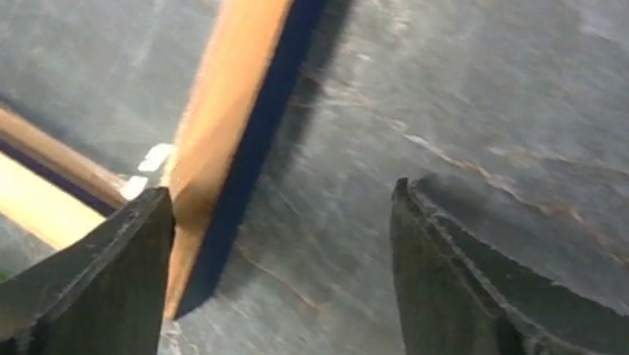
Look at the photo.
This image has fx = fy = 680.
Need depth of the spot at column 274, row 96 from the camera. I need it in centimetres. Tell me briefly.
In this image, the depth of the spot at column 274, row 96 is roughly 15.7 centimetres.
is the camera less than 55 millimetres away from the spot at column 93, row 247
no
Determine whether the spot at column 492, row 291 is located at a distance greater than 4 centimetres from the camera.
yes
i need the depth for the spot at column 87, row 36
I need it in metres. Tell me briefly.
The camera sees the spot at column 87, row 36 at a depth of 0.182 metres.
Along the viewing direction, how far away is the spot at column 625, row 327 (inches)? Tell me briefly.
The camera sees the spot at column 625, row 327 at a depth of 3.0 inches.
